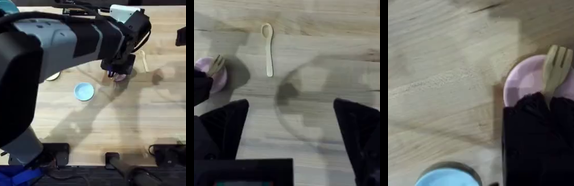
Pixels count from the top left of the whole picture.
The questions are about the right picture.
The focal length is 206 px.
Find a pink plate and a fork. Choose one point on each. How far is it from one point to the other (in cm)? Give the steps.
Pink plate: at (523, 82), depth ≈ 21.4 cm
Fork: at (556, 67), depth ≈ 19.9 cm
Gap in the image plane ≈ 3.4 cm
Depth gap = 21.4 − 19.9 = 1.5 cm
Total distance = √(gap in the image plane² + depth gap²) = √(3.4² + 1.5²) = 3.7 cm
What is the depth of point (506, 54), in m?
0.209
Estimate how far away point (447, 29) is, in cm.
19.8
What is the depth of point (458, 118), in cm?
22.4
